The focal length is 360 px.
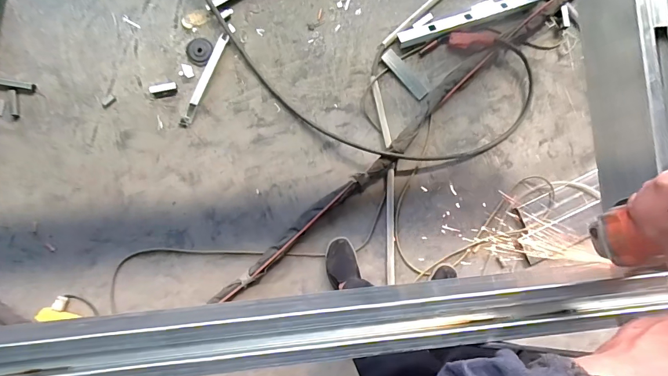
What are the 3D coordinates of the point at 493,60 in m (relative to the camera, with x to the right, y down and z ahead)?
(0.561, -0.451, 1.275)

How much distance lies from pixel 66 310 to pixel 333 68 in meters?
1.115

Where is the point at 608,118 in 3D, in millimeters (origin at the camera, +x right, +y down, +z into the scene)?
(405, -103, 533)

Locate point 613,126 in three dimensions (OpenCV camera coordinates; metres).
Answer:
(0.407, -0.089, 0.527)

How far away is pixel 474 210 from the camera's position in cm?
124.5

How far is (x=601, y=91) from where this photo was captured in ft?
1.781

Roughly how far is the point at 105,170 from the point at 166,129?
225 millimetres

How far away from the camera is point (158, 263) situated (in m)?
1.169

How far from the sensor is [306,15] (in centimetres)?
123.9

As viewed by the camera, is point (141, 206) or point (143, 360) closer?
point (143, 360)

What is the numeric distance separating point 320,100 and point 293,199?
34.9cm

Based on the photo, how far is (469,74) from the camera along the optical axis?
49.54 inches

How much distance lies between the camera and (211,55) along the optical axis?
1.193m

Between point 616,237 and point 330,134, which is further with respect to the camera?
point 330,134

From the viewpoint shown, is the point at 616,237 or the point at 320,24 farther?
the point at 320,24

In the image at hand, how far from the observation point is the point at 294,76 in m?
1.217

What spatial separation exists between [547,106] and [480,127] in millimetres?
252

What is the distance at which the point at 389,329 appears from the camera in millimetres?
442

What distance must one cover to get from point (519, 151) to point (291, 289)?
911mm

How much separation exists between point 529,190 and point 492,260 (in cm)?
27.9

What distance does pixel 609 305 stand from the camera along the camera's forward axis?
48.8 centimetres
